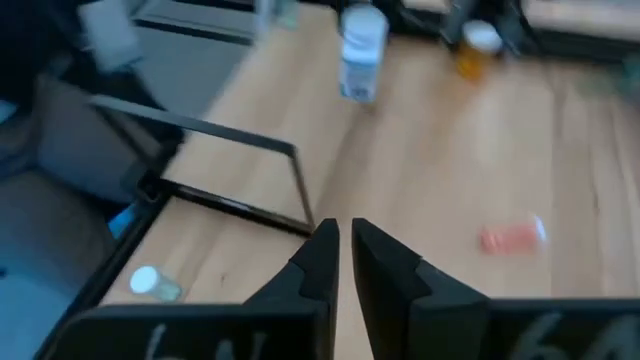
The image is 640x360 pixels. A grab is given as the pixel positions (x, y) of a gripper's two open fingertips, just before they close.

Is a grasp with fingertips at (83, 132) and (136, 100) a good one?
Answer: Yes

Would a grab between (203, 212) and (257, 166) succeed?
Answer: No

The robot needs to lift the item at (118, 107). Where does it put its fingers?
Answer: [[110, 145], [149, 103]]

